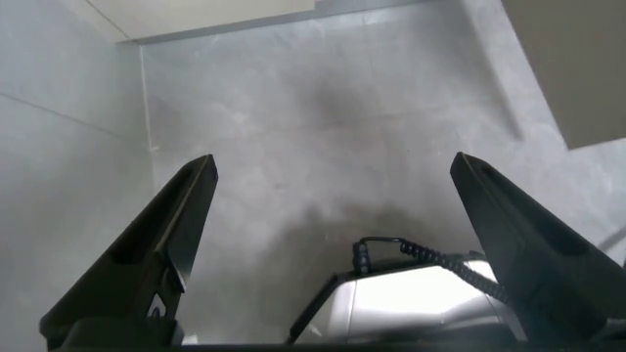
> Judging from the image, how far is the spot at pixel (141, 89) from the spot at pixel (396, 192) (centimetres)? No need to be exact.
Estimated: 68 centimetres.
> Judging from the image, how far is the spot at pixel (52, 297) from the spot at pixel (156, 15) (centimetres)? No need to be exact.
Estimated: 54 centimetres.
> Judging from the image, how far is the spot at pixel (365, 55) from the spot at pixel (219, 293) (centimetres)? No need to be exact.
Estimated: 69 centimetres.
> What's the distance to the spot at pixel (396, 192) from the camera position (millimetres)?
Close to 751 millimetres.
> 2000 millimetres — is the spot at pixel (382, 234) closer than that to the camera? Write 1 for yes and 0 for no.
1
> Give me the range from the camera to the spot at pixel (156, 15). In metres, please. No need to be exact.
Estimated at 0.62 metres.
